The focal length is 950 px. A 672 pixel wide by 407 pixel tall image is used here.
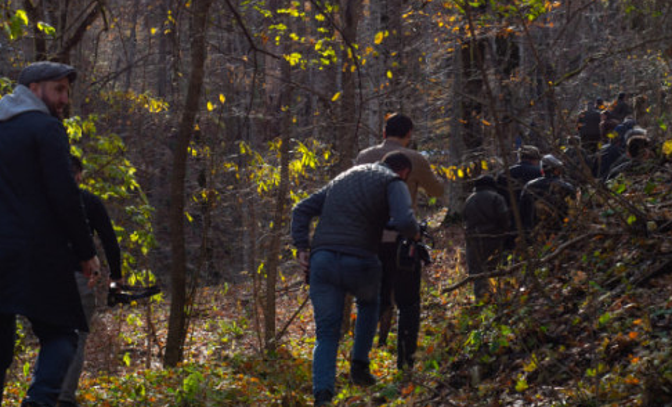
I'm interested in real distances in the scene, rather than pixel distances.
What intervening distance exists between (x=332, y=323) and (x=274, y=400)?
70 cm

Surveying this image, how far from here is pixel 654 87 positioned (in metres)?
17.7

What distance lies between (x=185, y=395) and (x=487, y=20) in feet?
24.7

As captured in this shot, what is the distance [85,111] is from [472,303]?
1629 cm

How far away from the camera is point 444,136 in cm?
2171

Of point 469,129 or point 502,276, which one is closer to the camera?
point 502,276

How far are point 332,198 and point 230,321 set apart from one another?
11.6 meters

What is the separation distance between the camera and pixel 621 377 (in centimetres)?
562

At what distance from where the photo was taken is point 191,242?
114ft

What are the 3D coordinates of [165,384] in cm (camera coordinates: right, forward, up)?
(-161, 893, -170)

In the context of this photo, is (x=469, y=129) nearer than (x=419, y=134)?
Yes

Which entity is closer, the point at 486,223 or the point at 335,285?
the point at 335,285

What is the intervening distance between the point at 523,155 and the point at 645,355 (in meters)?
5.64

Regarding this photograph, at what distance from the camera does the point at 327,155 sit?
1220cm

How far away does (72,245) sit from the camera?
5275mm

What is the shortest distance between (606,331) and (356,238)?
1851 millimetres

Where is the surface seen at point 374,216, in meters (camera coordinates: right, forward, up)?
(0.28, 6.98, -0.10)

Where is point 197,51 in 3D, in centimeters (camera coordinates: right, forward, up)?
(-170, 1148, 185)

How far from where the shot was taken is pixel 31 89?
5.36 metres

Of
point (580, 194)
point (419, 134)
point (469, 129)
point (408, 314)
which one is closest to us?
point (408, 314)

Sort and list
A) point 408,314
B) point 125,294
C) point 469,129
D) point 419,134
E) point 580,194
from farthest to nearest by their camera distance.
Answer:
point 419,134 > point 469,129 > point 580,194 > point 408,314 > point 125,294

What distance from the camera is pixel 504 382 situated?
21.8 feet

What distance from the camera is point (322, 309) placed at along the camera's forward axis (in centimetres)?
685
